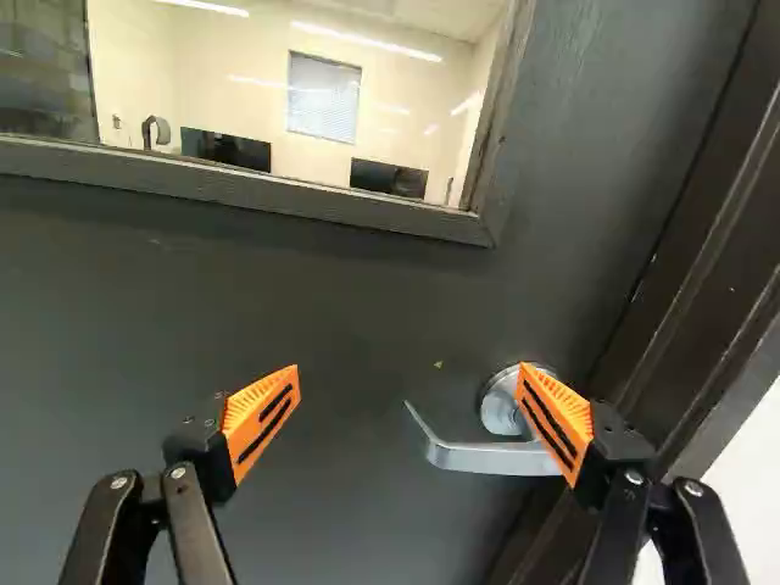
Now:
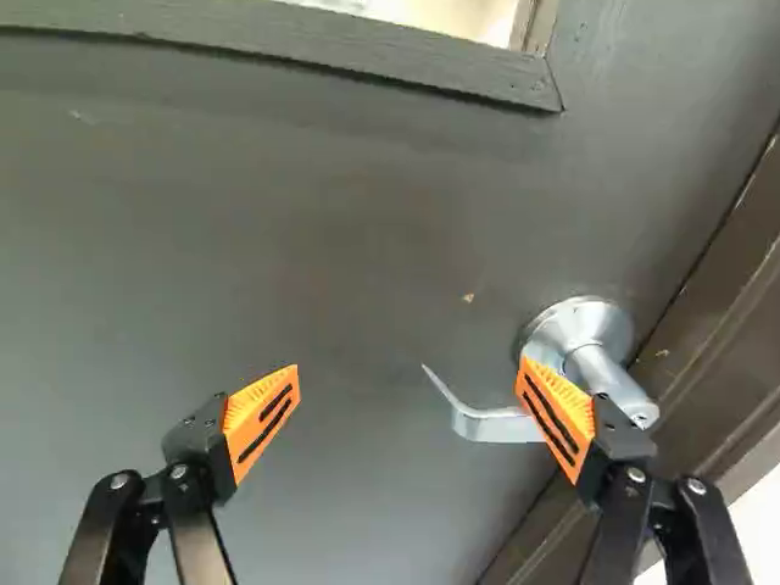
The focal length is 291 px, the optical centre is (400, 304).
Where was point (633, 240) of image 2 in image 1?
[557, 325]
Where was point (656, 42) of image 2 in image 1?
[557, 203]
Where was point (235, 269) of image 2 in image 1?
[263, 344]
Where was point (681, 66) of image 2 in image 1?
[577, 216]
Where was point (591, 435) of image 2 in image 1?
moved
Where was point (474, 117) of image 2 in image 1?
[436, 249]
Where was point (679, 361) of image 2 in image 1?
hidden
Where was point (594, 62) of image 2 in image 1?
[514, 218]
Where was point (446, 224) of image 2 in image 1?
[419, 315]
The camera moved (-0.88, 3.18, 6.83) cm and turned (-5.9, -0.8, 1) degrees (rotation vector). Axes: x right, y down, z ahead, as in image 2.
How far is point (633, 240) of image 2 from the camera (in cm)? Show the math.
Match in image 1: (557, 325)
Lens distortion: small
Without the rotation = (557, 325) rotated by (5.9, 0.8, -1) degrees = (562, 292)
Disparity in x = 562 - 633 = -71 px
Pixels from centre = 562 - 400 = 162 px
Depth = (focal length * move right - pixels from centre * move ahead) / disparity = (291 * (-0.88) - 162 * 6.83) / (-71) = (-256.08 - 1106.46) / (-71) = -1362.54 / (-71) = 19.2 cm
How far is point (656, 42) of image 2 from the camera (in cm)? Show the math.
Match in image 1: (557, 203)
Lens distortion: too large to triangulate
Depth by eye ~ 13.8 cm
